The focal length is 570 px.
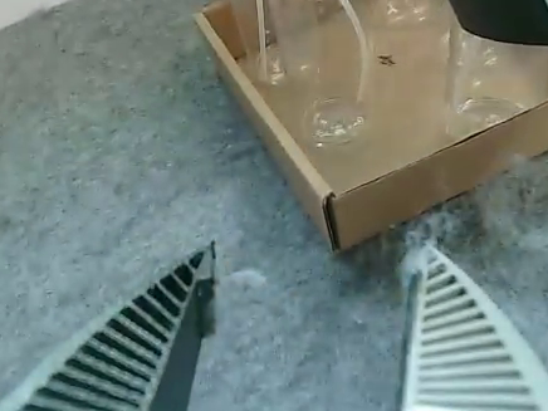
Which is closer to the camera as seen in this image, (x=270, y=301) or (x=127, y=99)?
(x=270, y=301)

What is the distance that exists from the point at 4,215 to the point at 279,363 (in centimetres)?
17.3

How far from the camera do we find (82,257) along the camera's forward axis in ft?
0.892

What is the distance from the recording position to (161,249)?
0.872 ft

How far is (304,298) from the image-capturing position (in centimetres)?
23.9

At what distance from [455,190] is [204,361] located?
0.415ft

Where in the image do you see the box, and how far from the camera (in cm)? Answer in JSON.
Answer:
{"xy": [432, 179], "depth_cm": 23.2}

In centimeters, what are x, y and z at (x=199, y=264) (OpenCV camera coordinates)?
(-1.6, 1.3, 12.4)

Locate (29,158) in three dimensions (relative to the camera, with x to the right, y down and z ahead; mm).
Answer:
(-141, -27, 319)

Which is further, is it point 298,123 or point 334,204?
point 298,123

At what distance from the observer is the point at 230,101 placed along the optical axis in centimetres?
31.5

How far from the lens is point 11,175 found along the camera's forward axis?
12.35 inches

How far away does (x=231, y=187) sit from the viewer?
10.99 inches

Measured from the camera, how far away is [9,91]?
0.359 meters

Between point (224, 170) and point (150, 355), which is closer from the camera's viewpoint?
point (150, 355)

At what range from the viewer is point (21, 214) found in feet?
0.969

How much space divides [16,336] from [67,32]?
0.227 meters

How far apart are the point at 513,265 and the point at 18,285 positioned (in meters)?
0.220
